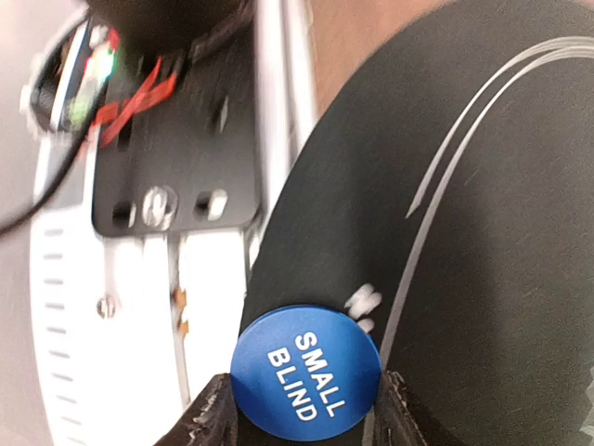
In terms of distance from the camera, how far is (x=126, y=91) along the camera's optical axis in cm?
11.7

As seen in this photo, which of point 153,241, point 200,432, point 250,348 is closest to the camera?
point 200,432

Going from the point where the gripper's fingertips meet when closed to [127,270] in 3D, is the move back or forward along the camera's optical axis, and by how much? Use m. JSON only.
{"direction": "forward", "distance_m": 0.018}

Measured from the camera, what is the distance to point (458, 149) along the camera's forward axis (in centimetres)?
11.0

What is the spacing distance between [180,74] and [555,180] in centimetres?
16.7

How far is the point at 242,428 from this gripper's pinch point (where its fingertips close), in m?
0.03

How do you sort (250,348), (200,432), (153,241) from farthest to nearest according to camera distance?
(153,241)
(250,348)
(200,432)

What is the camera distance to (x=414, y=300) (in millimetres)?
102

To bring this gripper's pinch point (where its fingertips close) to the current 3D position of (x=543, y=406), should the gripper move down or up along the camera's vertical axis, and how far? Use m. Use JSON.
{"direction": "down", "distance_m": 0.024}

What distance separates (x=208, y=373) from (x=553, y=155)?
0.556ft

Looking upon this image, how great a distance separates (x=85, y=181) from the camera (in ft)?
0.39

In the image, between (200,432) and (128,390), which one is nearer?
(200,432)

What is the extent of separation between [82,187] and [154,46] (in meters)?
0.07

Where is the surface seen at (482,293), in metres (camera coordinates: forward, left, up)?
(0.101, -0.066, -0.027)

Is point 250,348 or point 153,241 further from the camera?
point 153,241

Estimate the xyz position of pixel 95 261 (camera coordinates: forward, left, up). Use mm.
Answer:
(111, 86, -17)

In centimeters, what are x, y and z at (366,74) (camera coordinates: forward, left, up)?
(11.8, -2.6, 5.9)

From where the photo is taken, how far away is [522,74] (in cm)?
11.5

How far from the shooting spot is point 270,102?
118mm

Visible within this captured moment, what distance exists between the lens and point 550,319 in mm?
96

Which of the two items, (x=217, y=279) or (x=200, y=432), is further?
(x=217, y=279)

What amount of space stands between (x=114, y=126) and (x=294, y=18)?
0.10 metres

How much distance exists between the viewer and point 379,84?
0.12 meters

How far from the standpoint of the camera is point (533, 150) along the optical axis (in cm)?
10.9

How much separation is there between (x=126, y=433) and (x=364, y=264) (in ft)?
0.40

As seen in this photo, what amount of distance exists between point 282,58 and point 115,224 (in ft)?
0.32

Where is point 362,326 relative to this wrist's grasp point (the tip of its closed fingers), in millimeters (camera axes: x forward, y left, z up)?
(9, -19, 19)
